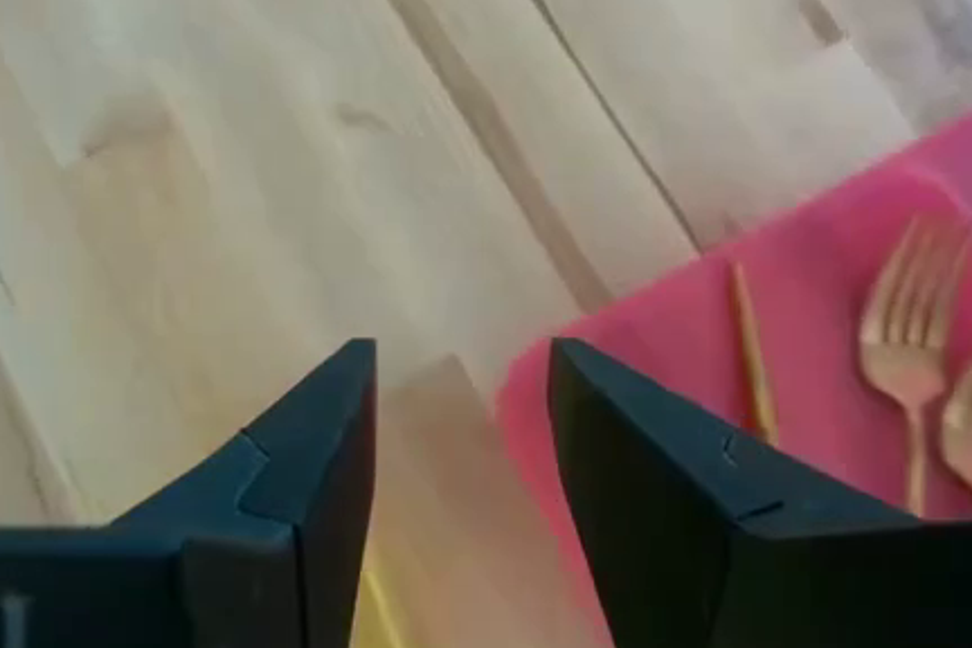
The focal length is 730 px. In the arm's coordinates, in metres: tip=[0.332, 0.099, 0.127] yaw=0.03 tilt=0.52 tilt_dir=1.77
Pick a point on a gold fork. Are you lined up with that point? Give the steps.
Gold fork: pixel (916, 286)
Where the gripper would land: (483, 373)
Error right in the image ≈ 0.144 m
Error up in the image ≈ 0.028 m
Image right, in the arm's axes = (cos(yaw), sin(yaw)) = (cos(0.03), sin(0.03)) = (1.000, 0.030)
Image up, in the arm's axes = (-sin(yaw), cos(yaw)) = (-0.030, 1.000)
Move = error right × image right + error up × image up = 0.144 × (1.000, 0.030) + 0.028 × (-0.030, 1.000) = (0.143, 0.032) m
Target = tip + move = (0.332, 0.099) + (0.143, 0.032) = (0.475, 0.131) m
Length of the move = √(0.143² + 0.032²) = 0.147 m
Lined up (within 0.02 m)? 0.147 ≥ 0.02, so no
